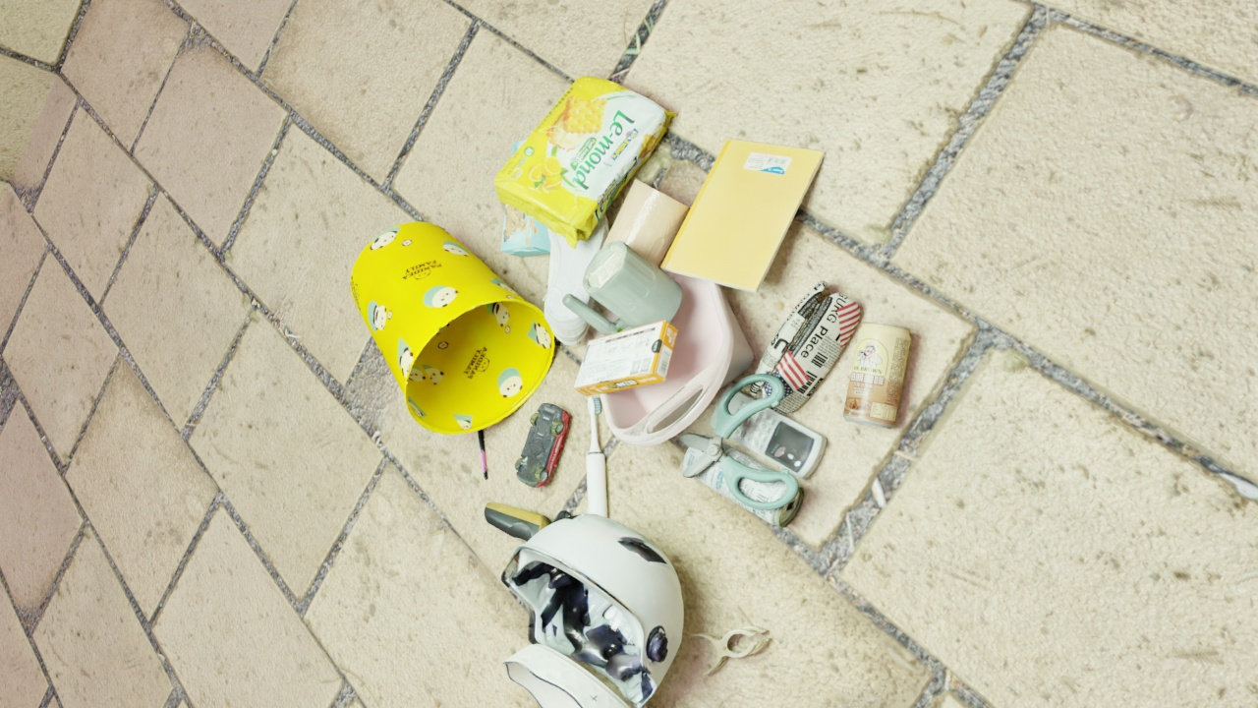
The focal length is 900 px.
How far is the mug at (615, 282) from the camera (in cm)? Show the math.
Edges: (591, 260), (672, 320)
Real size parallel to the image plane: about 12.9 cm
Apparent size = sqrt((672 - 591)^2 + (320 - 260)^2) = 101 px
Distance = focal length * real size / apparent size = 900 * 12.9 / 101 = 115.0 cm
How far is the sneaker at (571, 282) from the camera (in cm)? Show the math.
Edges: (606, 218), (565, 345)
Real size parallel to the image plane: about 18.9 cm
Apparent size = sqrt((606 - 565)^2 + (345 - 218)^2) = 133 px
Distance = focal length * real size / apparent size = 900 * 18.9 / 133 = 127.9 cm
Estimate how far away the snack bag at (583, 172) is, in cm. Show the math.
Edges: (630, 90), (535, 219)
Real size parallel to the image plane: about 22.4 cm
Apparent size = sqrt((630 - 535)^2 + (219 - 90)^2) = 160 px
Distance = focal length * real size / apparent size = 900 * 22.4 / 160 = 126.0 cm
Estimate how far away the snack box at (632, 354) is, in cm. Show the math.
Edges: (580, 368), (673, 348)
Real size parallel to the image plane: about 12.2 cm
Apparent size = sqrt((673 - 580)^2 + (368 - 348)^2) = 95 px
Distance = focal length * real size / apparent size = 900 * 12.2 / 95 = 115.6 cm
